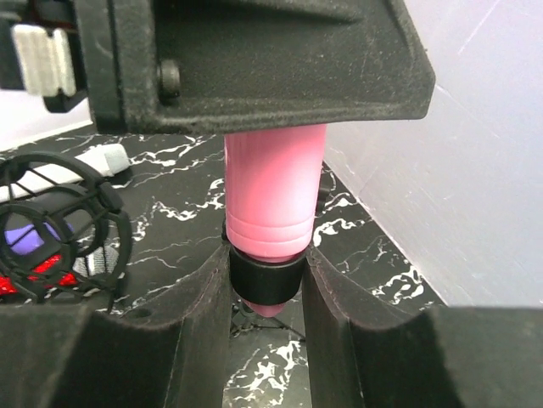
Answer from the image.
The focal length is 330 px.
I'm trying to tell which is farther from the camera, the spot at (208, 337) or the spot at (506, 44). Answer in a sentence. Between the spot at (208, 337) and the spot at (506, 44), the more distant from the lens is the spot at (506, 44).
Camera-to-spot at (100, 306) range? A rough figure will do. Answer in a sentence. In this image, the depth of the spot at (100, 306) is roughly 43 cm.
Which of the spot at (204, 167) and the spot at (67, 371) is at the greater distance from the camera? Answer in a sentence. In terms of distance to the camera, between the spot at (204, 167) and the spot at (67, 371) the larger belongs to the spot at (204, 167).
